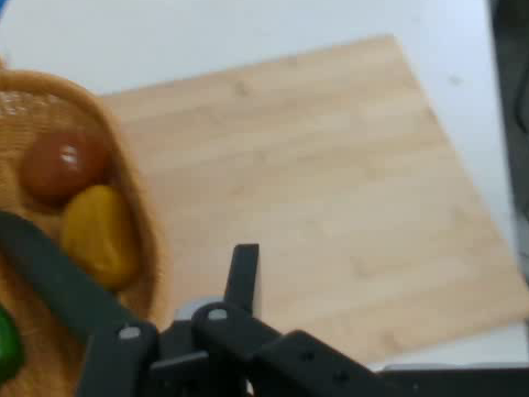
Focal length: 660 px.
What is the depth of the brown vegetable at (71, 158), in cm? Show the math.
Physical size ≈ 8.0 cm
Edges: (22, 185), (104, 141)
Size in the image = sqrt((104 - 22)^2 + (185 - 141)^2) = 93 px
Distance = focal length * physical size / size in the image = 660 * 8.0 / 93 = 56.8 cm
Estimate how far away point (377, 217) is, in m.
0.624
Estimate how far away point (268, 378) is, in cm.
11.7
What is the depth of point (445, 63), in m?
0.745
